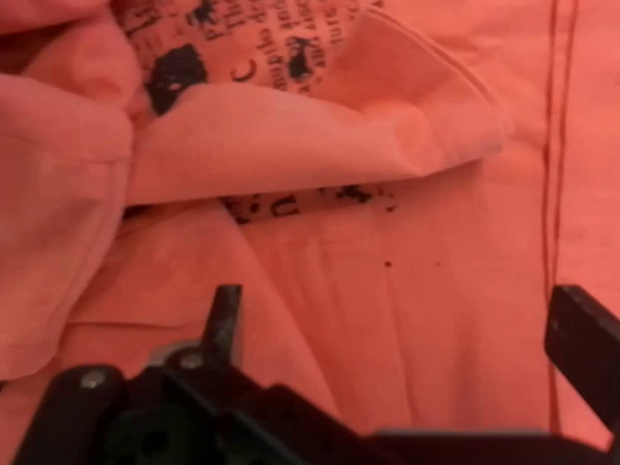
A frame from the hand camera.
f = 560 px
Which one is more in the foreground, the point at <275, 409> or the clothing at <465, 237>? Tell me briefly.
The point at <275, 409>.
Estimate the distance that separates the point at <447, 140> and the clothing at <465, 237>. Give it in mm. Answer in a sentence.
They're about 43 millimetres apart.
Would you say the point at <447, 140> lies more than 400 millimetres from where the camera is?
No.
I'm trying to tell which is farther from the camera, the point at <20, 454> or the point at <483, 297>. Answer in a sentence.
The point at <483, 297> is further away.
